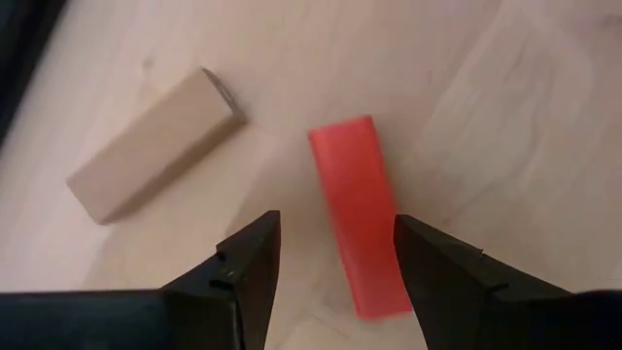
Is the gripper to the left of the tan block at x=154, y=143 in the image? no
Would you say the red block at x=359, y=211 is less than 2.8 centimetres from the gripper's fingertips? yes
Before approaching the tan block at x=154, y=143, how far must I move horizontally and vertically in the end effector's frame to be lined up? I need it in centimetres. 7.3 left, 2.6 up
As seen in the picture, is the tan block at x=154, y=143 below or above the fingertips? above
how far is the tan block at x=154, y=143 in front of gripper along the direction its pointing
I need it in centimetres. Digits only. 2.3
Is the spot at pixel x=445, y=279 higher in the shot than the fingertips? no
